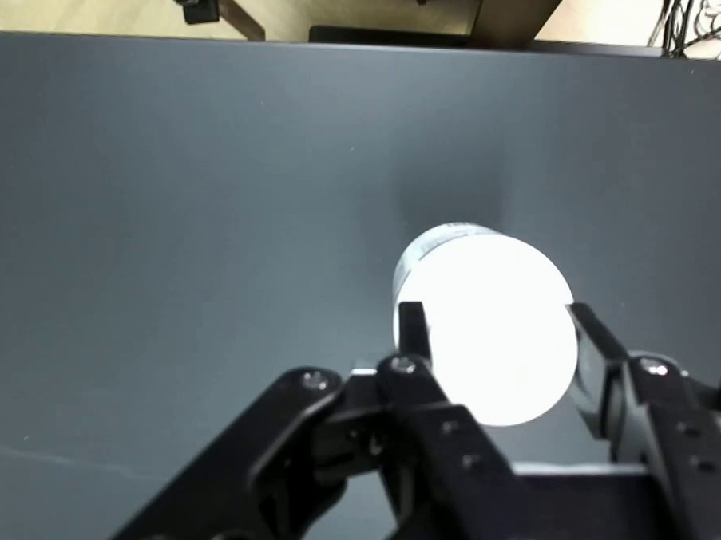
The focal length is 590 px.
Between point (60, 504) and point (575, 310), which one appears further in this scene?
point (60, 504)

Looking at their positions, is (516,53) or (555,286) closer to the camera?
(555,286)

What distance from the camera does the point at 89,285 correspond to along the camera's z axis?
33.7 centimetres

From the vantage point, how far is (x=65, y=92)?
32.0cm

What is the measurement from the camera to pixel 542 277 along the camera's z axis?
0.173 metres

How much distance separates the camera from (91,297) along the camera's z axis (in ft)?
1.108

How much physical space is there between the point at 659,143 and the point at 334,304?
188 millimetres

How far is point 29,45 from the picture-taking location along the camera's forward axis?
319mm

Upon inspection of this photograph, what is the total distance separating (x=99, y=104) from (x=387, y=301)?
0.610 ft

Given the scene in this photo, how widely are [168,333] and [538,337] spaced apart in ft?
0.759

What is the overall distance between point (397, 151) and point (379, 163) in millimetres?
11

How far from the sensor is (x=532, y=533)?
7.1 cm

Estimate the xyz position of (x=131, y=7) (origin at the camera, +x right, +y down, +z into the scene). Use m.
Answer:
(-0.408, -0.470, 1.074)

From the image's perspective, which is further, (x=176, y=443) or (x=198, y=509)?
(x=176, y=443)

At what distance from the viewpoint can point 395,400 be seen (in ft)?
0.369

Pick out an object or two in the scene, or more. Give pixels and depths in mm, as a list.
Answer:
- overexposed cap [491,340]: 171 mm

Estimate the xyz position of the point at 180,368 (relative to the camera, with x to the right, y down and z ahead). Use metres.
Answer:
(-0.102, 0.056, 0.339)

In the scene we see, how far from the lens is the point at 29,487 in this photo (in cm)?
36.3
